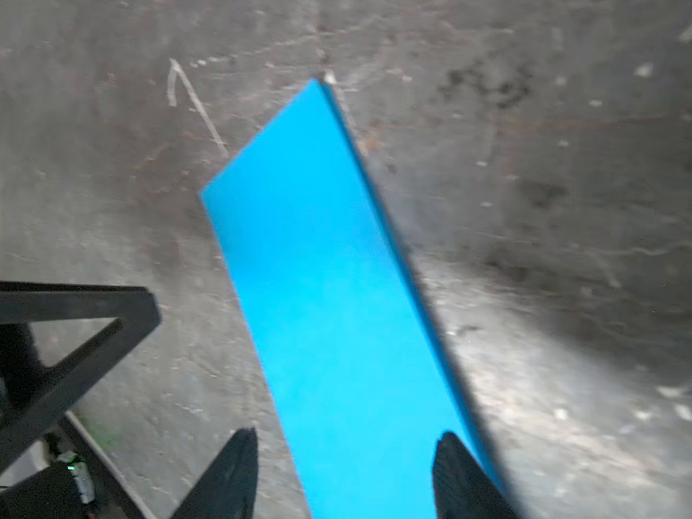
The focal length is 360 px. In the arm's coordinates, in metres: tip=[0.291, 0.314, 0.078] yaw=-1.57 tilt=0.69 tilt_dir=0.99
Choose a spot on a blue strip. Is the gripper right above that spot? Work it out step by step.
Blue strip: pixel (332, 295)
Going straight down, the gripper lands at: (426, 362)
Offset right in the picture ≈ -0.045 m
Offset up in the picture ≈ 0.019 m
Picture right, in the arm's axes = (cos(yaw), sin(yaw)) = (cos(-1.57), sin(-1.57)) = (0.001, -1.000)
Picture up, in the arm's axes = (-sin(yaw), cos(yaw)) = (1.000, 0.001)
Move = offset right * picture right + offset up * picture up = -0.045 * (0.001, -1.000) + 0.019 * (1.000, 0.001) = (0.019, 0.045) m
Goal = tip + move = (0.291, 0.314) + (0.019, 0.045) = (0.310, 0.359) m
Distance to move = sqrt(0.019^2 + 0.045^2) = 0.049 m
Lined up (within 0.02 m)? 0.049 >= 0.02, so no
